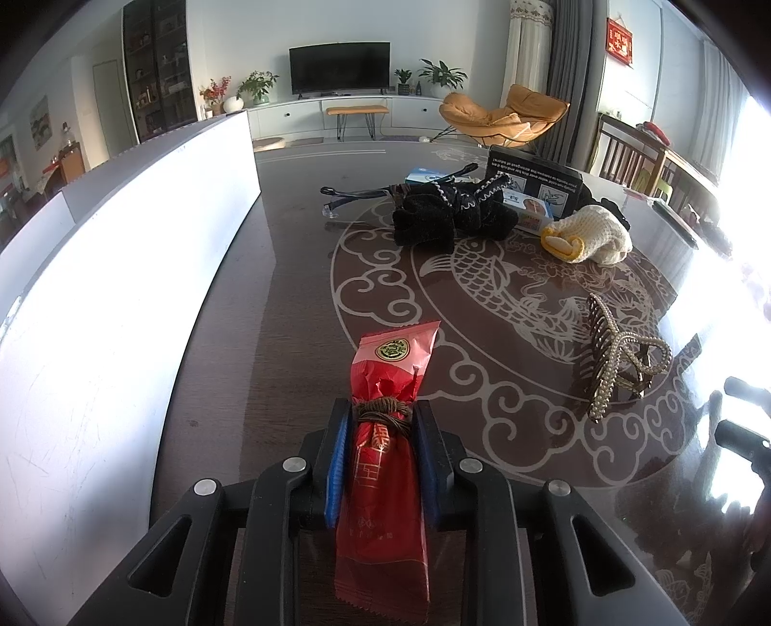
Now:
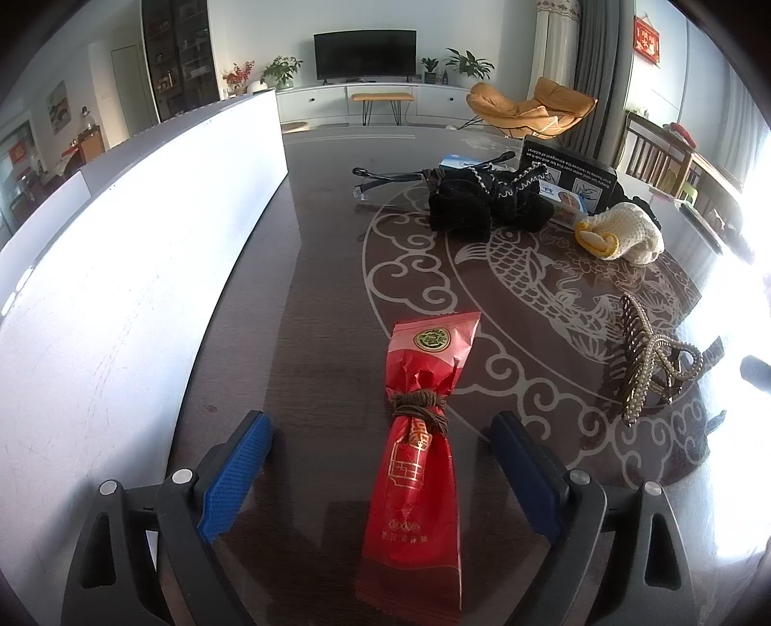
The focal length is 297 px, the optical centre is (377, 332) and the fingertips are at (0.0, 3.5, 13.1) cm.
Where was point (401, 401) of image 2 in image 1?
[364, 408]
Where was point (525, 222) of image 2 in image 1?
[490, 231]
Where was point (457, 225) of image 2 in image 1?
[422, 239]
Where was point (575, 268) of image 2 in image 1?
[541, 273]
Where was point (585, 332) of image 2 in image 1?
[550, 334]
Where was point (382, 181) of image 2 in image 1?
[349, 199]
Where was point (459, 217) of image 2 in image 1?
[424, 231]
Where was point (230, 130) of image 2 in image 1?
[204, 153]
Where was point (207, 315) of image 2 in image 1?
[187, 335]
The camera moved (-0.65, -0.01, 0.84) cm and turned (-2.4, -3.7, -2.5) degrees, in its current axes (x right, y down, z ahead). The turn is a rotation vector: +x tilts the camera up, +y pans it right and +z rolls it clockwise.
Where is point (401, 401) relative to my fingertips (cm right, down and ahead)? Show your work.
In image 1: (364, 408)
Lens distortion: small
Corrected for the turn = (364, 408) rotated by (2.4, 3.7, 2.5) degrees = (380, 395)
Disparity in x = 380 - 401 = -21 px
Pixels from centre = 380 - 377 = 3 px
Depth = (focal length * move right - pixels from centre * move ahead) / disparity = (297 * (-0.65) - 3 * 0.84) / (-21) = (-193.05 - 2.52) / (-21) = -195.57 / (-21) = 9.3 cm
Right of the camera = (x - centre x) * depth / focal length = (401 - 377) * 9.3 / 297 = 0.8 cm
Down from the camera = (y - centre y) * depth / focal length = (401 - 332) * 9.3 / 297 = 2.2 cm
From the fingertips = (right, down, depth) - fingertips = (0.8, 2.2, 9.3) - (0.0, 3.5, 13.1) = (0.8, -1.3, -3.8) cm
Is that point where the fingertips would close? no
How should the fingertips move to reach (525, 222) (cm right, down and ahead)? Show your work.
In image 1: (490, 231)
Lens distortion: too large to triangulate
Depth by eye: about 19.4 cm
Right of the camera: about 11.2 cm
Down from the camera: about -8.4 cm
From the fingertips = (right, down, depth) - fingertips = (11.2, -8.4, 19.4) - (0.0, 3.5, 13.1) = (11.2, -11.9, 6.3) cm
Is that point where the fingertips would close? no
